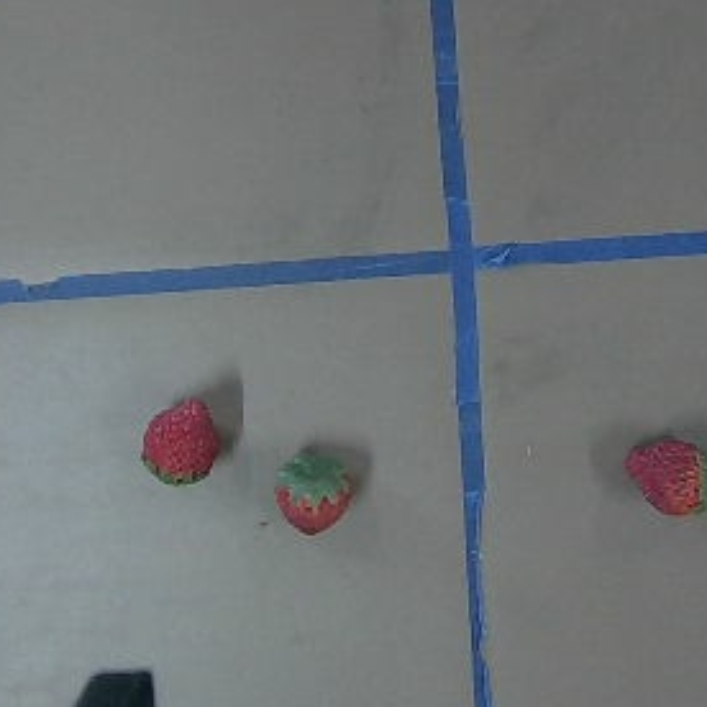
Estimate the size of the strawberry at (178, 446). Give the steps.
Real size ≈ 3.1 cm
Opposite edges: (147, 462), (216, 428)
Size in the image = √((216 − 147)² + (462 − 428)²) = 77 px
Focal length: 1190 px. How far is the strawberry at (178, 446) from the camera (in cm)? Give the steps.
Depth = focal length × real size ÷ size in the image = 1190 × 3.1 ÷ 77 = 47.9 cm
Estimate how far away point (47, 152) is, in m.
0.51
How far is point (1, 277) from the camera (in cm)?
51.0
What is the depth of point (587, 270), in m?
0.51
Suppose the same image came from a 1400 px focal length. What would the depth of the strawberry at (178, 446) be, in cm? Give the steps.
Depth = focal length × real size ÷ size in the image = 1400 × 3.1 ÷ 77 = 56.4 cm
